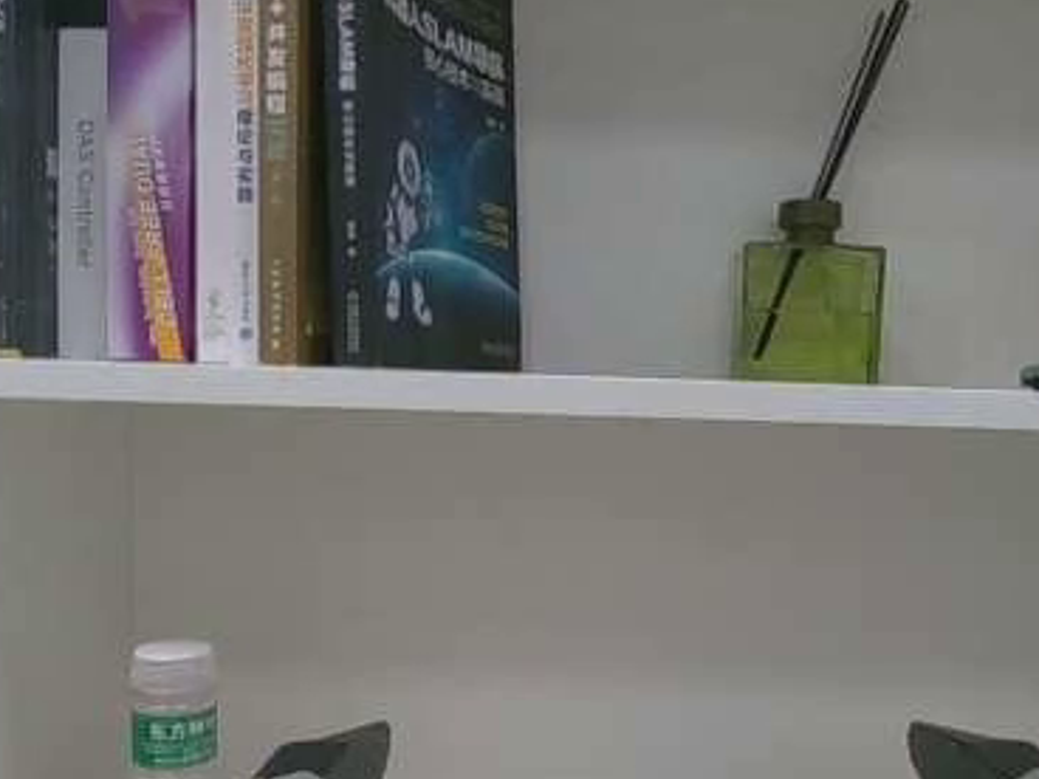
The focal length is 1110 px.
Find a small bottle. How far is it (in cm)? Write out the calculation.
Pixel: (811, 292)
Endpoints: (741, 286), (882, 296)
Apparent size = √((882 − 741)² + (296 − 286)²) = 141 px
Real size ≈ 9.0 cm
Distance from the camera = focal length × real size ÷ apparent size = 1110 × 9.0 ÷ 141 = 70.9 cm
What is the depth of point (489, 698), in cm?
76.6
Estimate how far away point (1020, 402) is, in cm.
51.6
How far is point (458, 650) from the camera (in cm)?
76.2
